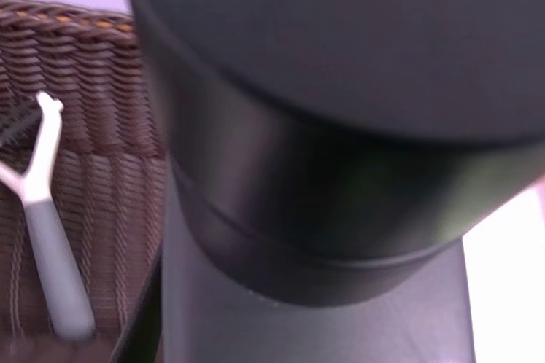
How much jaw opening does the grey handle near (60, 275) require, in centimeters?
2.2cm

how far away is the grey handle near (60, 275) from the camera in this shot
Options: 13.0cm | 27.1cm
27.1cm

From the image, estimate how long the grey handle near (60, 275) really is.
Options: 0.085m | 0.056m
0.085m

